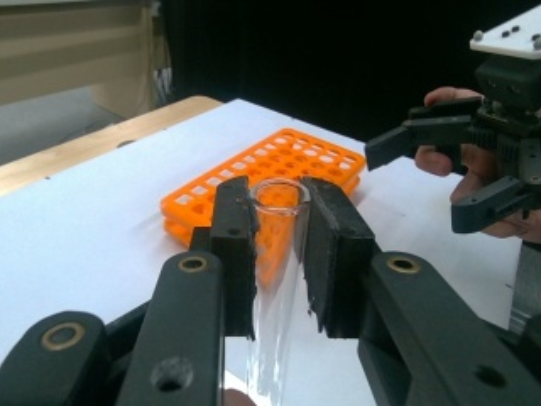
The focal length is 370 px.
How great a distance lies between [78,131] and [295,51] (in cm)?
123.2

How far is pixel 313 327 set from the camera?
309 mm

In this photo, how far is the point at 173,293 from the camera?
6.4cm

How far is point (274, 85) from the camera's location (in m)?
1.41

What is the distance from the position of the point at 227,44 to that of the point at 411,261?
1.55 meters

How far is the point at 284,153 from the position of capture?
460 mm

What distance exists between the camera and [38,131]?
1.78 m

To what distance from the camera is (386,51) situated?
1.11m

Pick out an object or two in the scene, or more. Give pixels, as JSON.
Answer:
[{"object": "glass tube", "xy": [278, 220]}]

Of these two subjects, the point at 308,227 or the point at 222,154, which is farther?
the point at 222,154

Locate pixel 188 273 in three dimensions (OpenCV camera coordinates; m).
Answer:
(-0.016, 0.014, 0.070)

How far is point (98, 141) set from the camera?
556 mm

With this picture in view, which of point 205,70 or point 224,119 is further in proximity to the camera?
point 205,70

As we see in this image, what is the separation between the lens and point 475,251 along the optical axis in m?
0.42

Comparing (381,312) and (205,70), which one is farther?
(205,70)

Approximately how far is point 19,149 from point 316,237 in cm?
194.2

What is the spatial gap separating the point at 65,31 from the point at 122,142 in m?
1.23

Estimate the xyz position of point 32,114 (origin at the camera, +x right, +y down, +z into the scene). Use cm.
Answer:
(-133.0, -49.8, 192.4)
